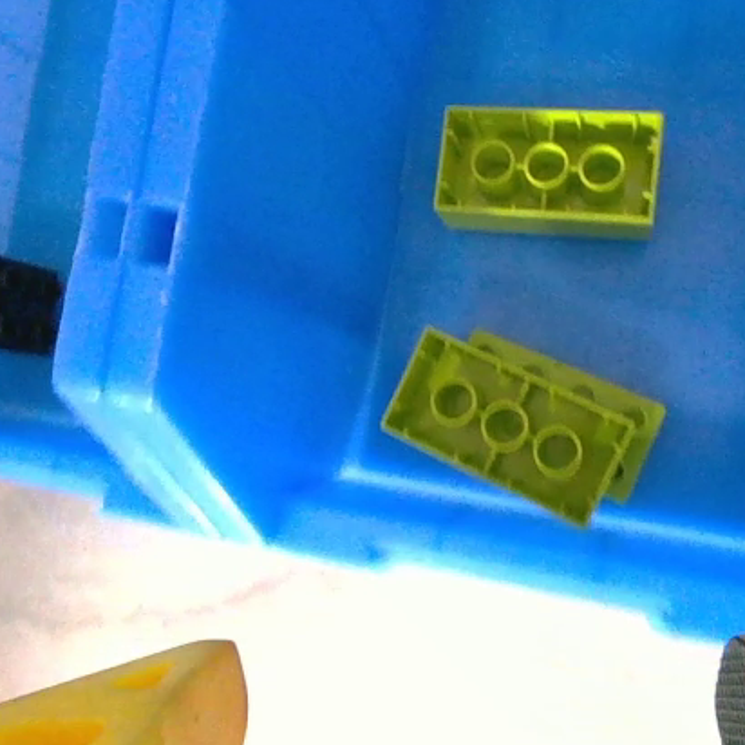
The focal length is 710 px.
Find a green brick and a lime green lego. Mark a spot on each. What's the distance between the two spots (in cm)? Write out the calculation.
Green brick: pixel (642, 411), depth ≈ 20.5 cm
Lime green lego: pixel (521, 170), depth ≈ 21.2 cm
Gap in the image plane ≈ 8.0 cm
Depth gap = 21.2 - 20.5 = 0.7 cm
Straight-line distance = √(gap in the image plane² + depth gap²) = √(8.0² + 0.7²) = 8.0 cm
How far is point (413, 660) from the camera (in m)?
0.233
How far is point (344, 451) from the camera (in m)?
0.225
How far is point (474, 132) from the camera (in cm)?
21.6
